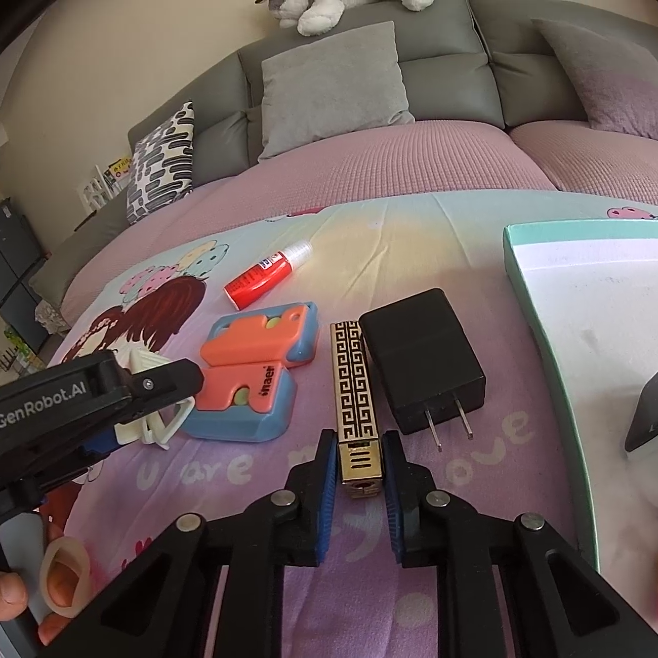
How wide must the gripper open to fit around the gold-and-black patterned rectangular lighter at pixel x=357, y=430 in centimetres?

1.5cm

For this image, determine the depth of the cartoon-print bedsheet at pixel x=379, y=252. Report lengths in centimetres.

21.4cm

